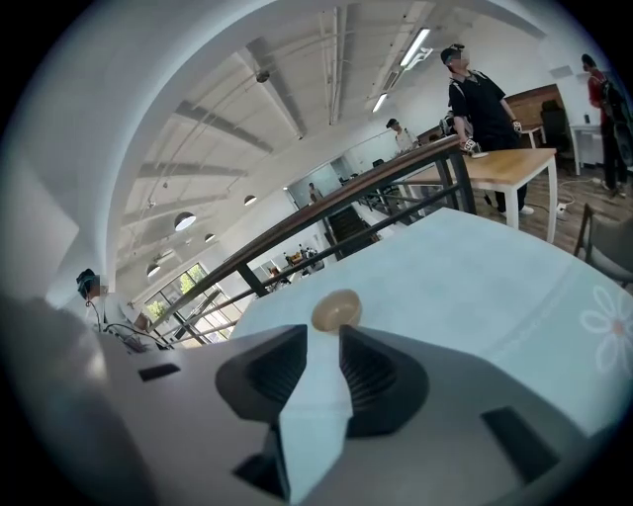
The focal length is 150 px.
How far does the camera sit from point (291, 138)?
4577 mm

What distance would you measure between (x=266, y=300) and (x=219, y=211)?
7030 mm

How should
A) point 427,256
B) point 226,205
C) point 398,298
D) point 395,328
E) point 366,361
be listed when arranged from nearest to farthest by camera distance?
point 366,361, point 395,328, point 398,298, point 427,256, point 226,205

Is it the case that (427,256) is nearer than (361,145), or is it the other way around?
(427,256)

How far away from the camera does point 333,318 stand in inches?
12.32

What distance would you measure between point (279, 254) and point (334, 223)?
2.75m

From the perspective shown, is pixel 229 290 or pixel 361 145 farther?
pixel 229 290

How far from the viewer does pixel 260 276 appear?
6740 mm

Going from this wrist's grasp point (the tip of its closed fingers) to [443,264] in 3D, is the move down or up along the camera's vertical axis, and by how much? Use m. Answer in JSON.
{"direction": "up", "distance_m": 0.029}

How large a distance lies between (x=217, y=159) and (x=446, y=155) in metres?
5.26

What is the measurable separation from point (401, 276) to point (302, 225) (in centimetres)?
46.0

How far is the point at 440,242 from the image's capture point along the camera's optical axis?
1.140 ft

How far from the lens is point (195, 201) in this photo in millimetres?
4152

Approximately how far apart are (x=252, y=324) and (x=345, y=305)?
0.40 m

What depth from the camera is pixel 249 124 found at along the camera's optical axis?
2965 millimetres

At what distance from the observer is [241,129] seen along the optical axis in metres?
3.03

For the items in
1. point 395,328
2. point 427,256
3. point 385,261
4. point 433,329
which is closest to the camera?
point 433,329

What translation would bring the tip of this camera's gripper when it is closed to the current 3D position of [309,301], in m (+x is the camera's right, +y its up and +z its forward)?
(-0.032, -0.097, 0.346)

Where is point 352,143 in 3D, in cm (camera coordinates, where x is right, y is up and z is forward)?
(113.9, 406.5, 471.1)

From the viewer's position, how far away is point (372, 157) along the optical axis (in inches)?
188.95

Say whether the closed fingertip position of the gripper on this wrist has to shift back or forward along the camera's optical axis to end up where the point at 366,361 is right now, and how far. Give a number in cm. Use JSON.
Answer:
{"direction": "back", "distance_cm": 3.7}

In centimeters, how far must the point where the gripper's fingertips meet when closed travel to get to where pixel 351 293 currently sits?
22.6

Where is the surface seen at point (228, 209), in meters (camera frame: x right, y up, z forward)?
(-4.027, 1.955, 5.738)

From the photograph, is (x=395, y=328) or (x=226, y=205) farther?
(x=226, y=205)

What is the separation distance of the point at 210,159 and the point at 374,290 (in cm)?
517.1

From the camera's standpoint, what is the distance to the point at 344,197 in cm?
58.9

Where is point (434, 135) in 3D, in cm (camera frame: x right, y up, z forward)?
(363.1, 380.2, 334.1)
